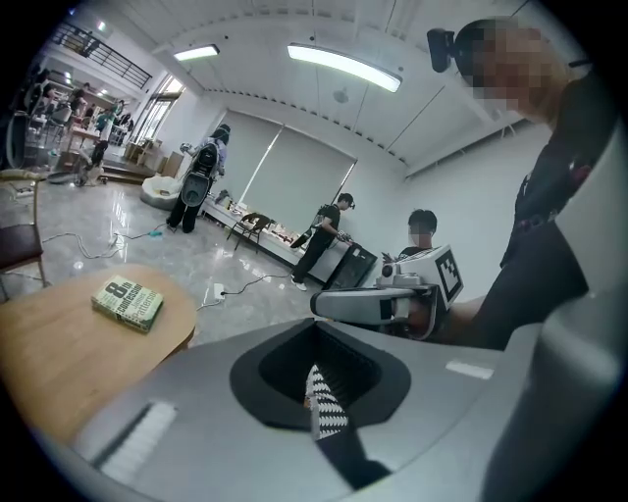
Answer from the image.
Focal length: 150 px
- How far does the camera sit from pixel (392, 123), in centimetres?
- Its depth is about 173.0 cm.
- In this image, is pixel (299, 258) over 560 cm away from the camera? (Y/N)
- N
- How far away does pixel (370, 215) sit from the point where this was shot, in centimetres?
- Pixel (370, 215) sits about 278.9 cm away.
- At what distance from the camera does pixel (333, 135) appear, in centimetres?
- It's about 257.8 cm away.
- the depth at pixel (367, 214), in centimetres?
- That's 279.0 cm.
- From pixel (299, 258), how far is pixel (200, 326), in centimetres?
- 220.5 cm
